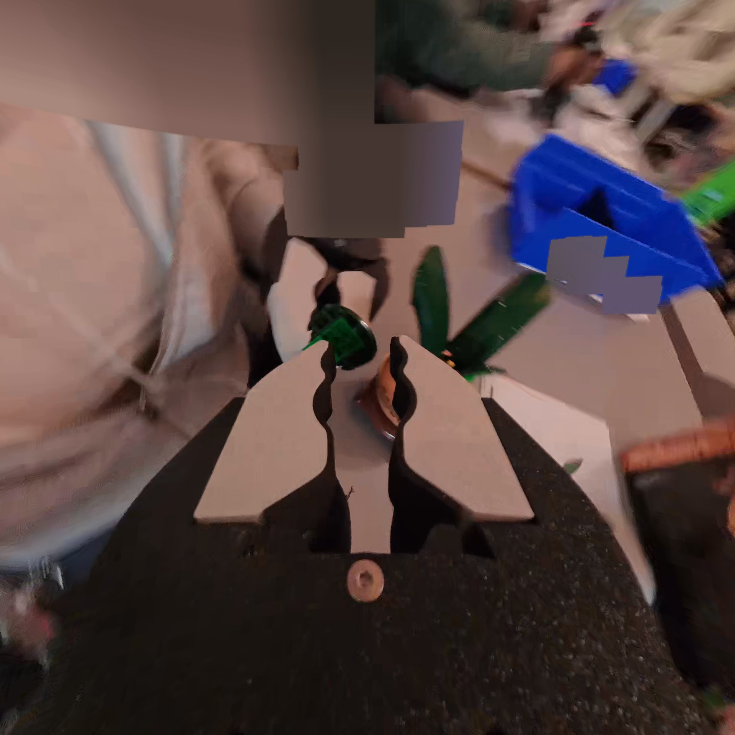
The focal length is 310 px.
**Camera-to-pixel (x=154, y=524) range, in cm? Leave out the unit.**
6

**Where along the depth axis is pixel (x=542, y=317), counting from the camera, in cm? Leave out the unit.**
45

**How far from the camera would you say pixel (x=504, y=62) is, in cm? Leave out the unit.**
66

